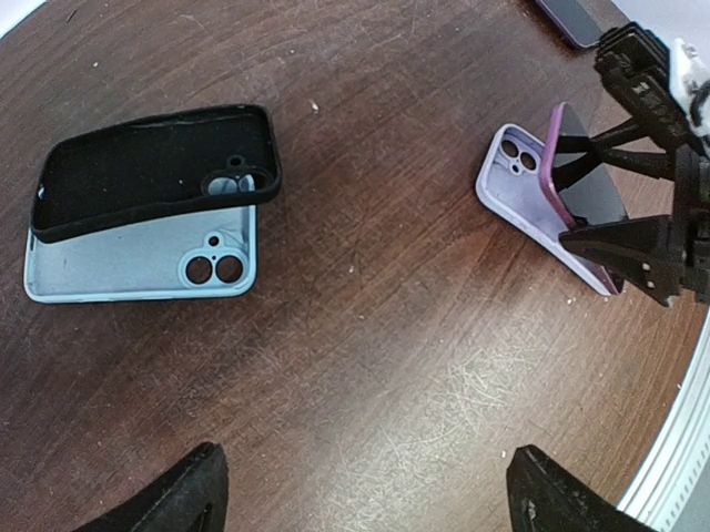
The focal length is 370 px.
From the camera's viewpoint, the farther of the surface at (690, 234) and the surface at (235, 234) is the surface at (235, 234).
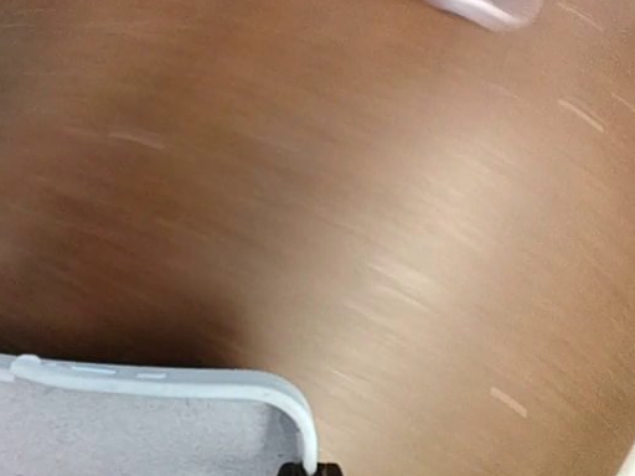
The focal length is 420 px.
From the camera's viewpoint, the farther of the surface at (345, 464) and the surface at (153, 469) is the surface at (345, 464).
